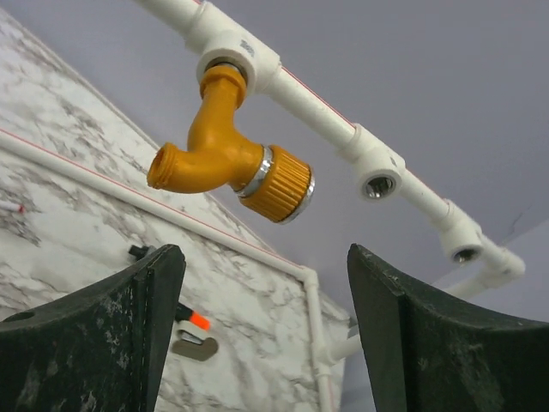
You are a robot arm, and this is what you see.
Along the viewing direction, how far away is the tee socket @ (227, 56)? Tell me briefly.
20.1 centimeters, roughly.
What is the depth value of the raised white pipe @ (317, 107)? Tell me briefly.
Roughly 26.3 centimeters from the viewpoint.
Quick one: depth of pixel (334, 193)? Tell me briefly.
Roughly 66.8 centimeters.
What's the depth to pixel (31, 15)? Answer in a sentence.
Pixel (31, 15) sits about 66.6 centimeters away.
